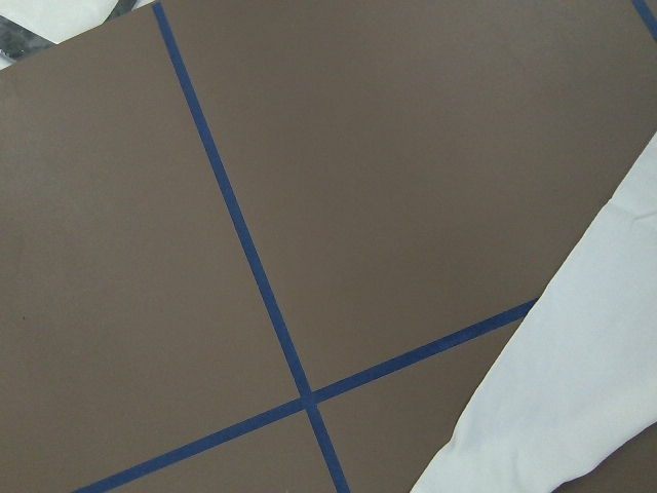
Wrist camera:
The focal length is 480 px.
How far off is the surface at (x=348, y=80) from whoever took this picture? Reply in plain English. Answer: Along the camera's viewing axis, the surface at (x=348, y=80) is 43.2cm out.
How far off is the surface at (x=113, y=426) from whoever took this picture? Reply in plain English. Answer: Along the camera's viewing axis, the surface at (x=113, y=426) is 40.2cm out.
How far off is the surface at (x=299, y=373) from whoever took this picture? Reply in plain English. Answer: Along the camera's viewing axis, the surface at (x=299, y=373) is 39.6cm out.
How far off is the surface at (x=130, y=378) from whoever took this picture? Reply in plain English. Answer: Along the camera's viewing axis, the surface at (x=130, y=378) is 40.7cm out.
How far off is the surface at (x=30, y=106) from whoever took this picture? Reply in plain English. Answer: Along the camera's viewing axis, the surface at (x=30, y=106) is 45.5cm out.
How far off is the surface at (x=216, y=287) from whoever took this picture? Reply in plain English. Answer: Along the camera's viewing axis, the surface at (x=216, y=287) is 41.3cm out.
